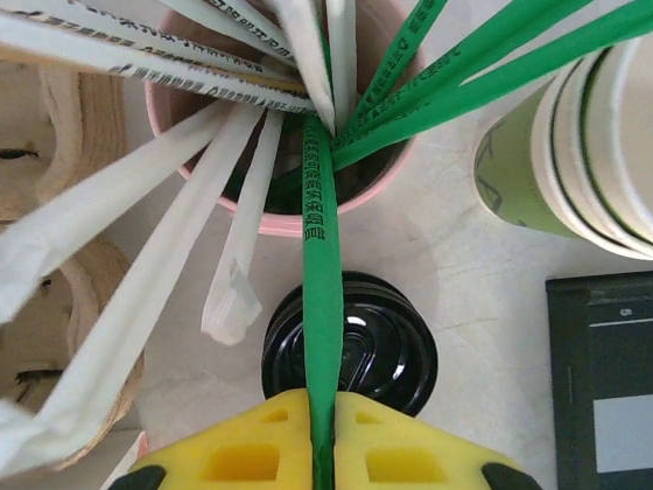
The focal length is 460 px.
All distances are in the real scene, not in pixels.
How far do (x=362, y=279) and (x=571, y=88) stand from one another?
129 millimetres

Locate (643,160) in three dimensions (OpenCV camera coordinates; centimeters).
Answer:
(9.2, -2.5, 13.5)

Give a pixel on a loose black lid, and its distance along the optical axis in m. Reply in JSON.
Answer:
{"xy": [385, 354], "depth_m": 0.250}

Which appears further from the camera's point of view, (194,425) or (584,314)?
(194,425)

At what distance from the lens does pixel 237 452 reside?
2.78 inches

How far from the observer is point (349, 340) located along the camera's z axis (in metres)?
0.246

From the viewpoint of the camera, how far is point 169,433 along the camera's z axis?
269 mm

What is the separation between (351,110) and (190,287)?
15.5 centimetres

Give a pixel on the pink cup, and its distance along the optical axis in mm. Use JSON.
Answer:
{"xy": [280, 222], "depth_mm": 164}

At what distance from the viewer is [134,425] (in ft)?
0.886

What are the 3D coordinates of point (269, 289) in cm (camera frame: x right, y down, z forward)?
(-3.4, 2.7, 27.1)

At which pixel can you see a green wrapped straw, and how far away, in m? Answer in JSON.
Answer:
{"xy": [318, 254], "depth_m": 0.098}

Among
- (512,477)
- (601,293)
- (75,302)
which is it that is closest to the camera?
(512,477)

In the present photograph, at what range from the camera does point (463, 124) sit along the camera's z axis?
274 millimetres

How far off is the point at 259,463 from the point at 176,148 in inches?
3.55

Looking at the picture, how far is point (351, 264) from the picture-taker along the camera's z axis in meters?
0.274

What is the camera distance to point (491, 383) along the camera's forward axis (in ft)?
0.930

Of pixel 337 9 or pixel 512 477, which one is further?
pixel 337 9

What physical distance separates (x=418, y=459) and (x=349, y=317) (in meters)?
0.170

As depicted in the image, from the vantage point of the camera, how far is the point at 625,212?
0.468 feet
